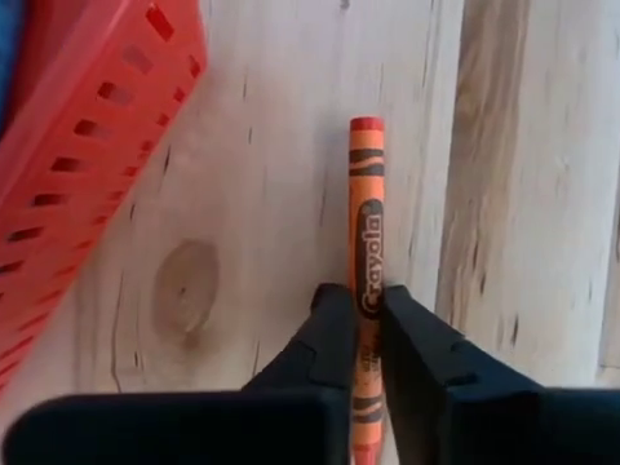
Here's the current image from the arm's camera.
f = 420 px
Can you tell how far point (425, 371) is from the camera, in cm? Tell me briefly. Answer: Relative to the camera, point (425, 371) sits at a depth of 6.6 cm.
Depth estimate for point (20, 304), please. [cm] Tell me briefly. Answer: Along the camera's viewing axis, point (20, 304) is 8.4 cm out.
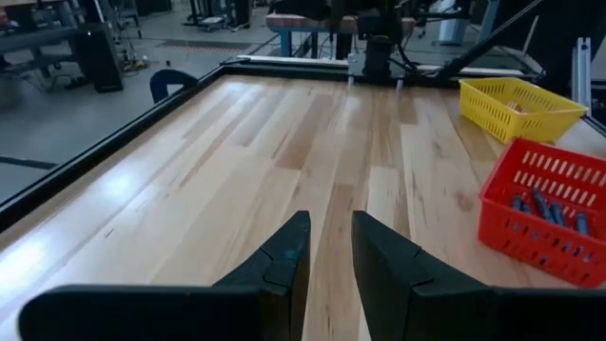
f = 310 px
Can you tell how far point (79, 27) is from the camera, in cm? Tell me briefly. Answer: Relative to the camera, point (79, 27) sits at a depth of 297.1 cm.
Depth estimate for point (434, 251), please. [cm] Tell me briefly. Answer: Along the camera's viewing axis, point (434, 251) is 29.0 cm out.
